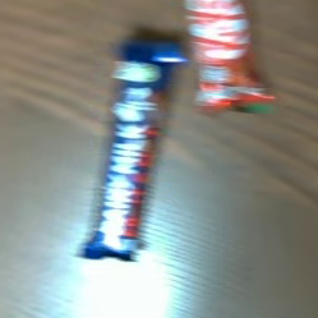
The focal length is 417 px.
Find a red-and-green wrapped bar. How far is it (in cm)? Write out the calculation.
Location: (218, 41)
Edges: (192, 45), (252, 37)
Size in the image = √((252 - 192)² + (45 - 37)²) = 61 px
True size ≈ 3.7 cm
Distance = focal length × true size / size in the image = 417 × 3.7 / 61 = 25.3 cm
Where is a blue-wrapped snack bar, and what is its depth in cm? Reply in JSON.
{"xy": [133, 150], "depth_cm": 26.0}
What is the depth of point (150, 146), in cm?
26.2
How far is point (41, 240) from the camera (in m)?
0.305
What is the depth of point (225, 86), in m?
0.257
